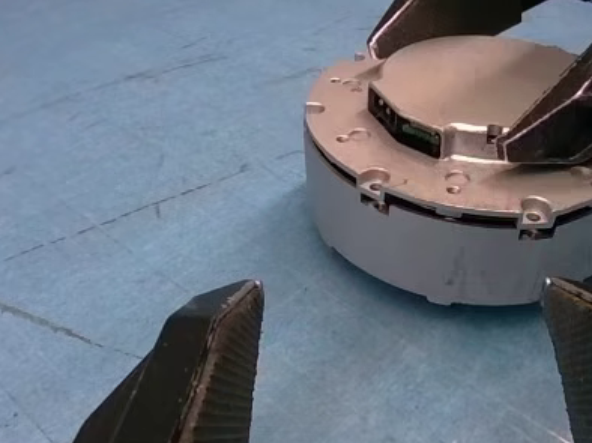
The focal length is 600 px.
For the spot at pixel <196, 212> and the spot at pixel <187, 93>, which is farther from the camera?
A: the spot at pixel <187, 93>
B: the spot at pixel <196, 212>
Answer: A
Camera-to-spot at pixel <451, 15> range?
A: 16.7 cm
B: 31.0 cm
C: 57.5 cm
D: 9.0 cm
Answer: A
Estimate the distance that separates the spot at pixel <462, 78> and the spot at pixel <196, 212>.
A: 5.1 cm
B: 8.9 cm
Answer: B
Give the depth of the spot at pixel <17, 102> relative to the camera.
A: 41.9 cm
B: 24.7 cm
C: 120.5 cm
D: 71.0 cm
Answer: B
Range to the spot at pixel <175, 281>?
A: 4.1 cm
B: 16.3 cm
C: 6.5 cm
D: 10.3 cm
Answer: B
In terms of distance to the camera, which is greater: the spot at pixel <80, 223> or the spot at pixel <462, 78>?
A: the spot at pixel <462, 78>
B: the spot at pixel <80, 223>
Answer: B
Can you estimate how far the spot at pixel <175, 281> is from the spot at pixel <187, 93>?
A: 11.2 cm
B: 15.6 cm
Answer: A
